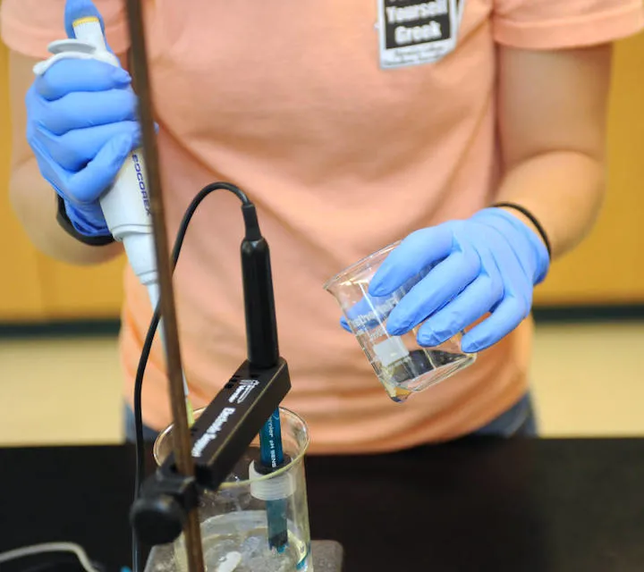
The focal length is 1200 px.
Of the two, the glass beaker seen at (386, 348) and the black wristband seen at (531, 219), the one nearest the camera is the glass beaker.
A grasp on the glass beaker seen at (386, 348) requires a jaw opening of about 7.0 centimetres.
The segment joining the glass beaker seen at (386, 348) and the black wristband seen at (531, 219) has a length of 19.6 centimetres.
